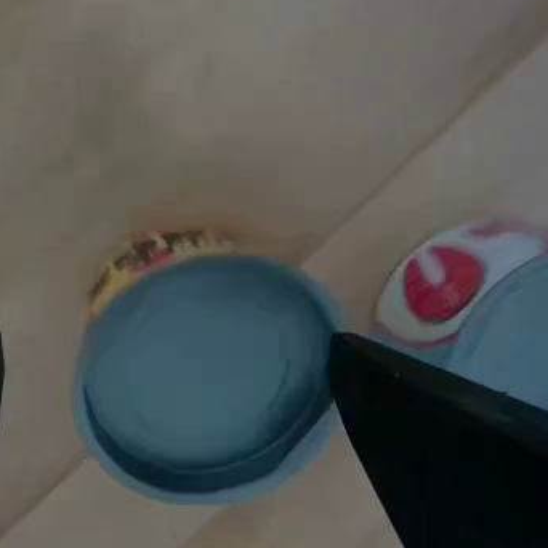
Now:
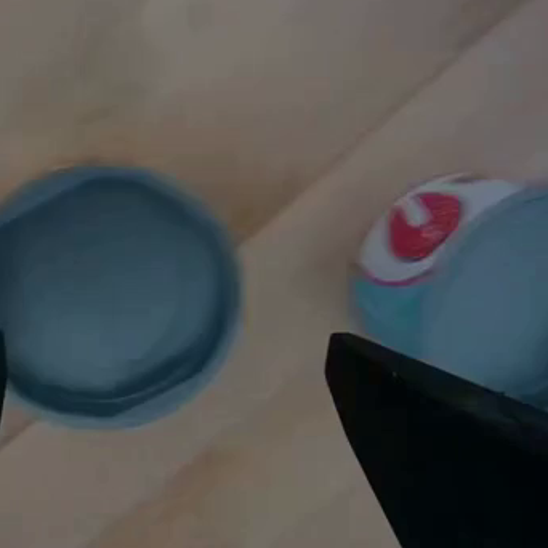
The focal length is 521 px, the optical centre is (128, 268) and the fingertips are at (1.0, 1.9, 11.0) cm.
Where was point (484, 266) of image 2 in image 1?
[509, 323]
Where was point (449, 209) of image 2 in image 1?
[470, 267]
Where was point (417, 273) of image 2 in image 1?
[442, 335]
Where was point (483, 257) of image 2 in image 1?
[507, 314]
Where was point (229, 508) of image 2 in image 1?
out of view
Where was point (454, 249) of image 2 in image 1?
[479, 311]
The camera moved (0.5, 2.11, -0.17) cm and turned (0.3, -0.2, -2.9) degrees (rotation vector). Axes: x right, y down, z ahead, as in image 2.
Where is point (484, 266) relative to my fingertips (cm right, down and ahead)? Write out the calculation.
Same point in image 1: (509, 323)
Lens distortion: small
Without the rotation = (509, 323) rotated by (-0.3, 0.2, 2.9) degrees = (509, 345)
Parallax in y = 345 - 266 = 79 px
Pixels from centre = 345 - 268 = 77 px
Depth = (focal length * move down - pixels from centre * move ahead) / parallax = (521 * 2.11 - 77 * (-0.17)) / 79 = (1099.31 - (-13.09)) / 79 = 1112.4 / 79 = 14.1 cm
Right of the camera ≈ 9.8 cm
Down from the camera ≈ -0.1 cm
From the fingertips = (right, down, depth) - fingertips = (9.8, -0.1, 14.1) - (1.0, 1.9, 11.0) = (8.8, -2.0, 3.1) cm
Between the fingers? no
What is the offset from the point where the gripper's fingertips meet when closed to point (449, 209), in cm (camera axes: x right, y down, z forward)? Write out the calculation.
Same point in image 1: (470, 267)
Lens distortion: small
Without the rotation = (470, 267) rotated by (-0.3, 0.2, 2.9) degrees = (472, 287)
Parallax in y = 287 - 209 = 78 px
Pixels from centre = 287 - 268 = 19 px
Depth = (focal length * move down - pixels from centre * move ahead) / parallax = (521 * 2.11 - 19 * (-0.17)) / 78 = (1099.31 - (-3.23)) / 78 = 1102.54 / 78 = 14.1 cm
Right of the camera = (x - centre x) * depth / focal length = (449 - 128) * 14.1 / 521 = 8.7 cm
Down from the camera = (y - centre y) * depth / focal length = (209 - 268) * 14.1 / 521 = -1.6 cm
From the fingertips = (right, down, depth) - fingertips = (8.7, -1.6, 14.1) - (1.0, 1.9, 11.0) = (7.7, -3.5, 3.1) cm
Between the fingers? no
